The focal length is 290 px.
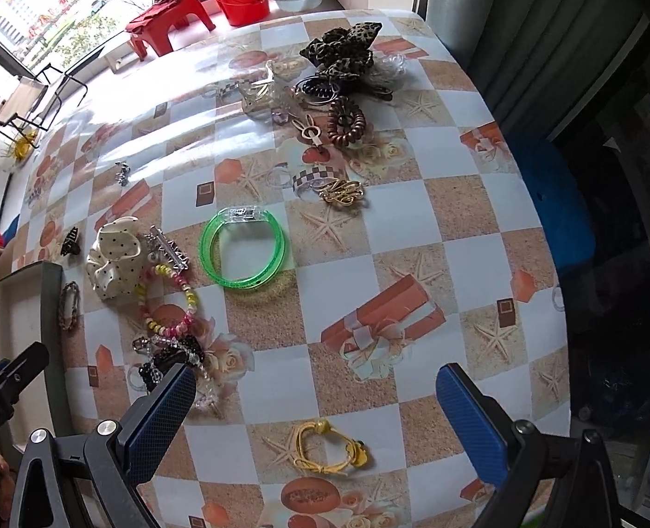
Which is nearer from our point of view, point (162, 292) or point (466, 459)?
point (466, 459)

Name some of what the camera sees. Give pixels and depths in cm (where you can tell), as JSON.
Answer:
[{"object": "green bangle", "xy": [244, 252]}, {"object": "yellow cord bracelet", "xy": [329, 447]}, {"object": "leopard scrunchie", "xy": [341, 53], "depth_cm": 25.6}, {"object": "brown coil tie", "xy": [346, 122]}]

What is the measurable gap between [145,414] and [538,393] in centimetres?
30.7

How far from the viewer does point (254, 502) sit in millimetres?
190

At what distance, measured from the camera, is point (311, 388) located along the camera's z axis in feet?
0.717

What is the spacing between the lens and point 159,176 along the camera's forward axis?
277 millimetres

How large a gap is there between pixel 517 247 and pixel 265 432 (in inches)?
11.52

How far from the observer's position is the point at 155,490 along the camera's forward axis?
193mm

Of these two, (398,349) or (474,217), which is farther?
(474,217)

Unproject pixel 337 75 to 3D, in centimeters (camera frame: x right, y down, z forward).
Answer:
(1.4, -19.2, 24.3)

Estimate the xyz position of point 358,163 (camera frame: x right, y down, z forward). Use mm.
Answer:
(33, -97, 262)

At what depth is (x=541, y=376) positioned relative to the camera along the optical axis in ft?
0.662

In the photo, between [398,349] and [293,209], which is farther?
[293,209]

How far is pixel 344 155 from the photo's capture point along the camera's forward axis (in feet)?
0.869

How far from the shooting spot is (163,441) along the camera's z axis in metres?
0.074

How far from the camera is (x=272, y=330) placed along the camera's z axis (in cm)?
23.2

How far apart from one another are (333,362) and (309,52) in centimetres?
33.5

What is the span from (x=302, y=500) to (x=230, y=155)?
0.347 m
